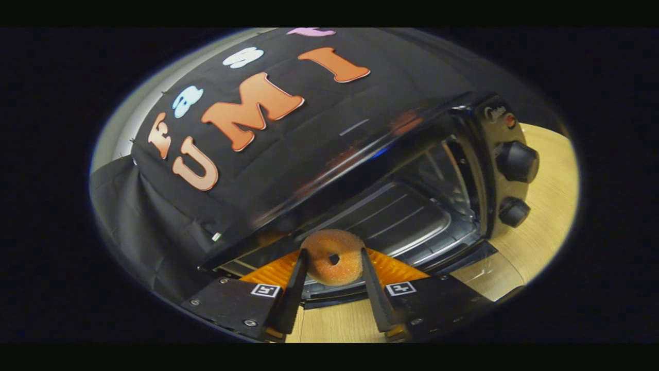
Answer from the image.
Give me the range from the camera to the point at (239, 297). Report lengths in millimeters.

The point at (239, 297) sits about 54 mm away.

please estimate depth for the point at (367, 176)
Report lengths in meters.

Approximately 0.085 m.

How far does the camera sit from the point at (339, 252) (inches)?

I'd estimate 5.3 in.

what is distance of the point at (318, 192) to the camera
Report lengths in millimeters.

That's 88 mm.

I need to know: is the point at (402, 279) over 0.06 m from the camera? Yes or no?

Yes.

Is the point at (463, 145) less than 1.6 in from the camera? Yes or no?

No.

